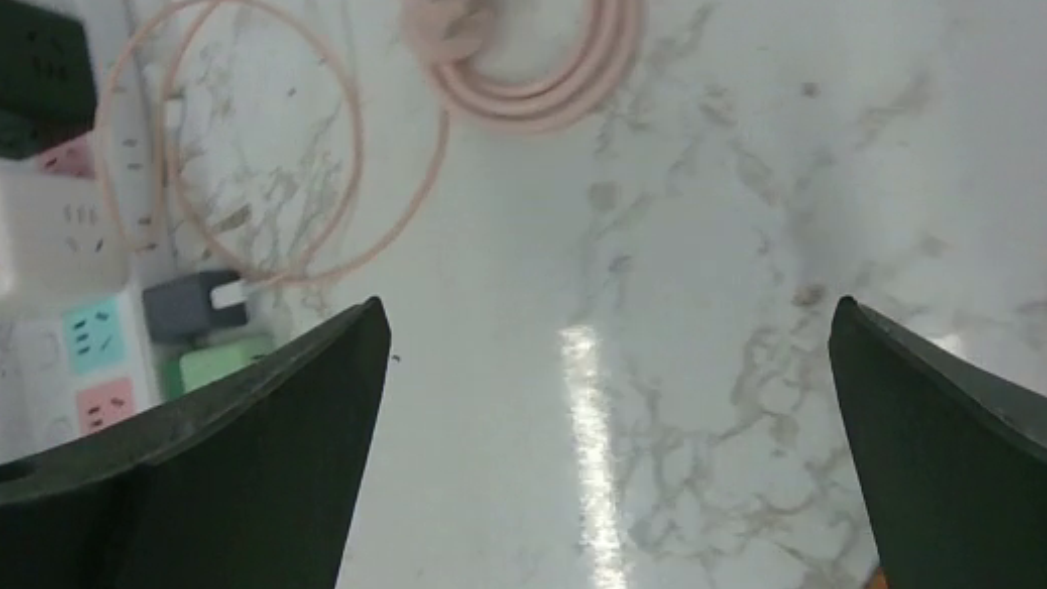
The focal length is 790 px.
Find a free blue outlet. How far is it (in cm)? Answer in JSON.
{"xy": [91, 327], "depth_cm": 37.5}
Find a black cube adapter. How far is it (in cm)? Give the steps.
Location: (35, 79)
Opposite edges: (35, 7), (35, 154)
Span in the image = 154 − 7 = 147 px
Real span ≈ 7.0 cm
Depth = focal length × real span / span in the image = 790 × 7.0 / 147 = 37.6 cm
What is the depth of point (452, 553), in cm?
34.8
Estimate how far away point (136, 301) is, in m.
0.37
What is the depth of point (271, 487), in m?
0.10
